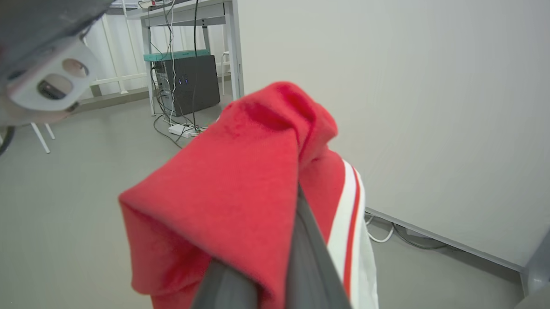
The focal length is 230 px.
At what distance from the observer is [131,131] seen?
166.9cm

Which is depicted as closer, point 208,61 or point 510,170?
point 510,170

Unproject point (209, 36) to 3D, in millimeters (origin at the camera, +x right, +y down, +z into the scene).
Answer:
(-637, -1147, 2160)

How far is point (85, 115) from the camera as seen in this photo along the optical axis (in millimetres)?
2119

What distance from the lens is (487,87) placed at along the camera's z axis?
0.46 metres

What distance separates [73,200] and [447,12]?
4.750 feet

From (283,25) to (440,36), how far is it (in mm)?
425

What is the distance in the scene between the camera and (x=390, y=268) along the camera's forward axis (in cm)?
64.7

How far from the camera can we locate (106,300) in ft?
1.91

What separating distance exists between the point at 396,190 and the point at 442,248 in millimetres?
243

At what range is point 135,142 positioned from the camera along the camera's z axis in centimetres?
149.1

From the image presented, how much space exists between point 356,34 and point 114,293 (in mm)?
945

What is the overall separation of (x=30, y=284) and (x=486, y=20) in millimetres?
1317

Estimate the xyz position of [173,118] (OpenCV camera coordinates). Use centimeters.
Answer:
(-84.3, -29.3, 186.0)

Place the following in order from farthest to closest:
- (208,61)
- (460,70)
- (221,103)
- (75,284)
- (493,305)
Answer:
(221,103) → (208,61) → (75,284) → (493,305) → (460,70)

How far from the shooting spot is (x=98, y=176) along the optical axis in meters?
1.14

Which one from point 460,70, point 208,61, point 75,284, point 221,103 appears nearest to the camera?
point 460,70

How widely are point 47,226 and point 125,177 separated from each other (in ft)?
1.15

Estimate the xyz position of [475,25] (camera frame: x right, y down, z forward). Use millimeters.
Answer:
(404, -260, 436)

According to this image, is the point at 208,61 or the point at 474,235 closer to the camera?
the point at 474,235

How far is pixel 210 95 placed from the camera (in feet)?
7.10

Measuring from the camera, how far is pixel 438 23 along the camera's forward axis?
47.1cm
